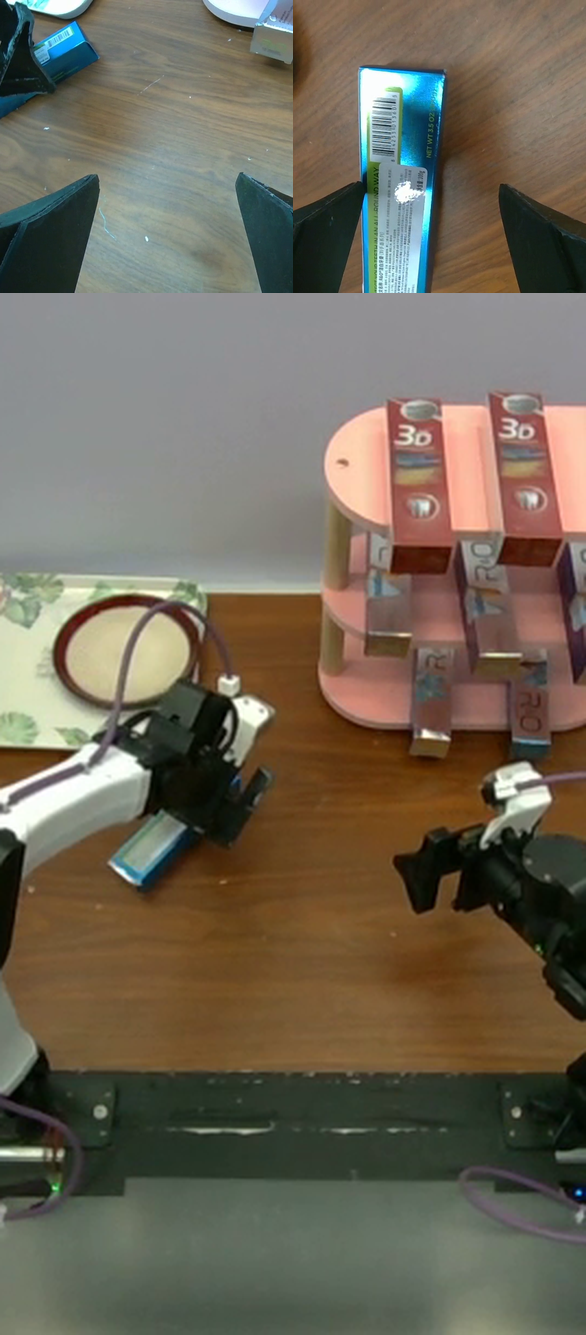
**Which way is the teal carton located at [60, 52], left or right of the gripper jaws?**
Left.

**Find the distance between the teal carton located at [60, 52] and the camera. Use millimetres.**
Approx. 329 millimetres.

